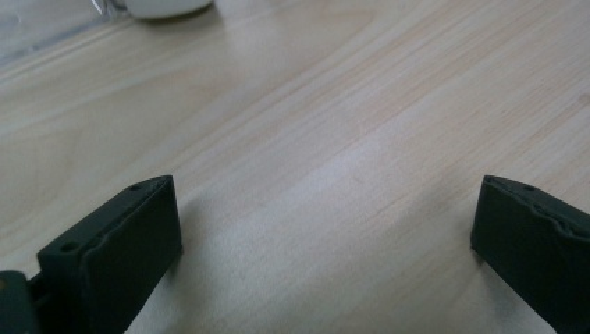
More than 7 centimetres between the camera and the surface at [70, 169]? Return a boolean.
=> True
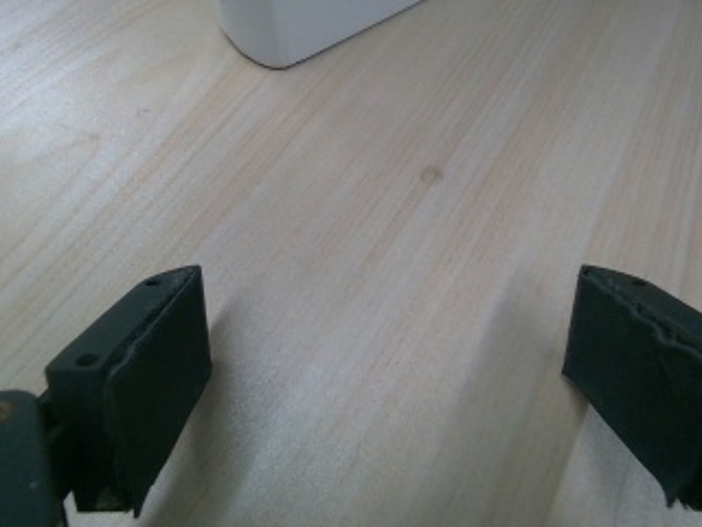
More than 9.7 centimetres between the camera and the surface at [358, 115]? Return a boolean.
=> True
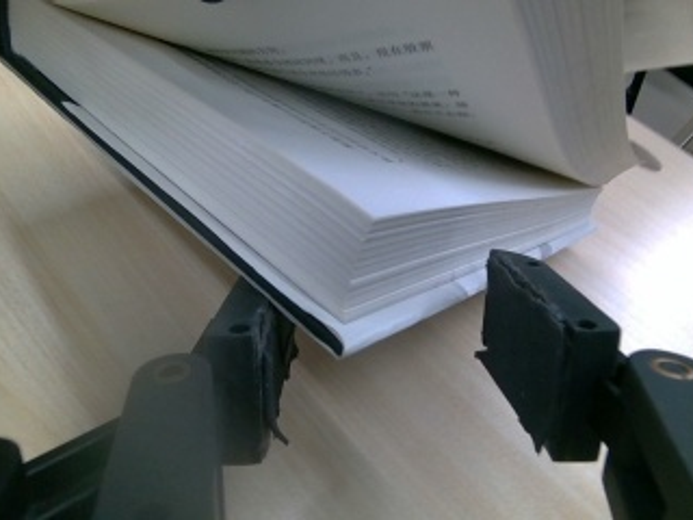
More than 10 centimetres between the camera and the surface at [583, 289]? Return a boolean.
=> True
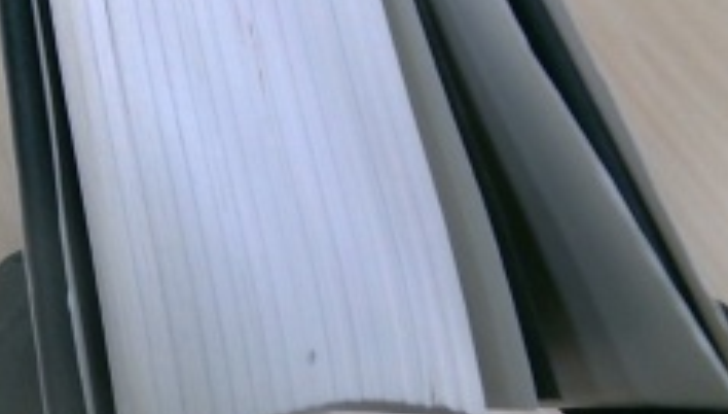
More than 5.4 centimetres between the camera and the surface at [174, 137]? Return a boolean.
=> True
